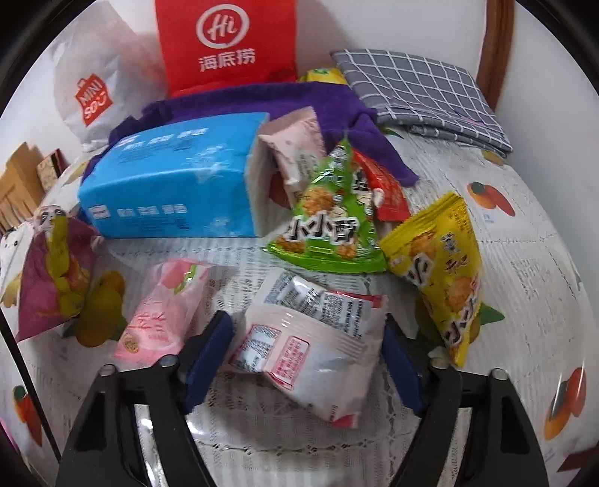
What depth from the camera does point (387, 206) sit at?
0.460 ft

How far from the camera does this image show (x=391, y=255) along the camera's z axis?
0.127 meters

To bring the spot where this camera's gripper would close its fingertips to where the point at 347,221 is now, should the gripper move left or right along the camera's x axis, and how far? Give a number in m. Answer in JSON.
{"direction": "right", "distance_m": 0.023}

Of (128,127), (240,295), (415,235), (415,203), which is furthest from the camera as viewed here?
(128,127)

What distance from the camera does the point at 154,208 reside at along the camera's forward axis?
13.0 cm

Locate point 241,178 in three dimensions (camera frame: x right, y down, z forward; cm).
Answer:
(-3.4, -4.1, 11.6)

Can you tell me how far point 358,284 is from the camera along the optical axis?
0.135 meters

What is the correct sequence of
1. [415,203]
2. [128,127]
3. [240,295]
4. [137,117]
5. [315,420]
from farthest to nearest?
[137,117]
[128,127]
[415,203]
[240,295]
[315,420]

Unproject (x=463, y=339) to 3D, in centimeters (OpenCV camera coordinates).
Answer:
(8.6, 4.5, 9.7)

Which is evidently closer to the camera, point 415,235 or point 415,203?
point 415,235

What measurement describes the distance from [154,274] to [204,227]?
0.161 feet

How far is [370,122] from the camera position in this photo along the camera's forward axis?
20.1 centimetres

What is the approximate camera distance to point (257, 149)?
5.11 inches

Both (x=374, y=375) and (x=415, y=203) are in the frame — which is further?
(x=415, y=203)

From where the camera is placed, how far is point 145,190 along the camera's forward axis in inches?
4.65

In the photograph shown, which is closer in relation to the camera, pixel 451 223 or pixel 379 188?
pixel 451 223

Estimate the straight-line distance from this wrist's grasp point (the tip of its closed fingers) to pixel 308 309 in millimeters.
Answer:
17

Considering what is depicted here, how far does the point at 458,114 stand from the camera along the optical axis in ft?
0.931

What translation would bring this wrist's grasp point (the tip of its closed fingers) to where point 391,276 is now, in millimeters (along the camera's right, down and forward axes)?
(53, -23, 8)

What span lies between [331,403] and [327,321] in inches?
1.52

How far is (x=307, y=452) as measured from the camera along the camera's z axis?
0.259 ft

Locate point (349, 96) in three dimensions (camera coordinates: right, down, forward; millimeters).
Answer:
(65, -228, 269)

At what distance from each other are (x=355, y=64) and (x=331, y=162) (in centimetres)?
34.0

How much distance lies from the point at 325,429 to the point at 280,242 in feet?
0.347

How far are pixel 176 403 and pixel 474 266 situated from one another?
132 mm

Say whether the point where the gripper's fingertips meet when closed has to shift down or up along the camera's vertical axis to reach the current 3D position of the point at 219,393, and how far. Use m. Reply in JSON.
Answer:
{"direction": "down", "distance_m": 0.032}

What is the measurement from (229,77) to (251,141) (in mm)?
289
